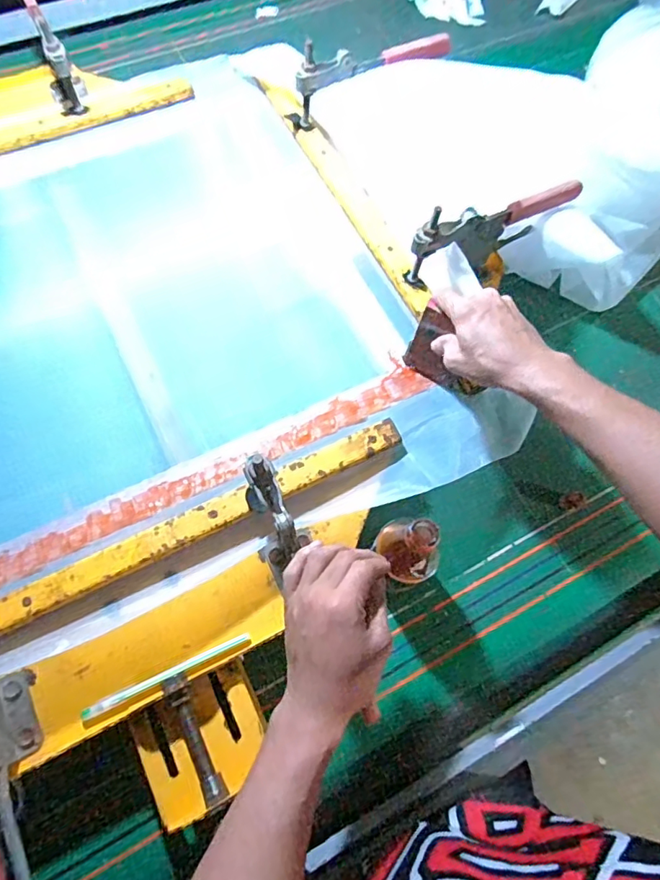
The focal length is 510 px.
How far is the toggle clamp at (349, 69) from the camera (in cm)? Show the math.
Edge pixels: (287, 119), (447, 33)
Actual size ≈ 24.3 cm
Size in the image = √((447 − 287)² + (119 − 33)²) = 182 px
Depth = focal length × actual size ÷ size in the image = 510 × 24.3 ÷ 182 = 68.1 cm
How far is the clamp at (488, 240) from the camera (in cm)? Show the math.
Edge pixels: (405, 282), (581, 183)
Actual size ≈ 23.8 cm
Size in the image = √((581 − 405)² + (282 − 183)²) = 202 px
Depth = focal length × actual size ÷ size in the image = 510 × 23.8 ÷ 202 = 60.1 cm
